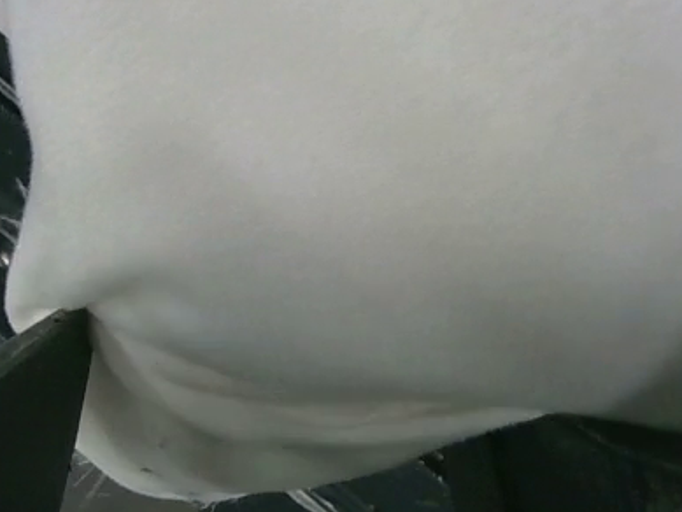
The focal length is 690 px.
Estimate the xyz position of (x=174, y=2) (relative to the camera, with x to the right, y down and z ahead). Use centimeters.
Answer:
(-2.3, -3.4, 9.1)

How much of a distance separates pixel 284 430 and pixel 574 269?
0.058 meters

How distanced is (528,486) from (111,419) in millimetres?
86

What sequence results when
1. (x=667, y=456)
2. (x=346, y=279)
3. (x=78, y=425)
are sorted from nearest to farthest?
(x=667, y=456) → (x=346, y=279) → (x=78, y=425)

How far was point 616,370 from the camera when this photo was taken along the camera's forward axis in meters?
0.090

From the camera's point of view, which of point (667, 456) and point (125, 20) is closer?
point (667, 456)

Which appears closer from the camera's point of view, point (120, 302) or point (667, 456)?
point (667, 456)

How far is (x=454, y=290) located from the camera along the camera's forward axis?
0.292 ft

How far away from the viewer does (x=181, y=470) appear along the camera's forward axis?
0.140 meters

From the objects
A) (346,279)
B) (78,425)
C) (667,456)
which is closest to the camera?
(667,456)

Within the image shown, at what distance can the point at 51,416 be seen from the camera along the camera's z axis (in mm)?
119

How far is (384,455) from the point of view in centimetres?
11.3

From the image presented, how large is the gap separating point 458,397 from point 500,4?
5.3 centimetres

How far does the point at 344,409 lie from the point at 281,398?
0.035 ft

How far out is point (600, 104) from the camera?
80mm

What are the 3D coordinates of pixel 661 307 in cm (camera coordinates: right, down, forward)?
(3.8, 0.6, 8.5)

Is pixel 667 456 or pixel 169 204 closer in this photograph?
pixel 667 456

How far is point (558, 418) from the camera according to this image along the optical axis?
0.283 ft

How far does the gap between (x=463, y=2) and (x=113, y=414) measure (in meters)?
0.104

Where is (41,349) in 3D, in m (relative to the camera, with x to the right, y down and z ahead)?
(-0.051, 0.016, 0.114)

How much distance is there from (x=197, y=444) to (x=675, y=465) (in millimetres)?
93

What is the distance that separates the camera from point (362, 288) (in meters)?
0.092

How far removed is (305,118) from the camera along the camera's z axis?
88 millimetres
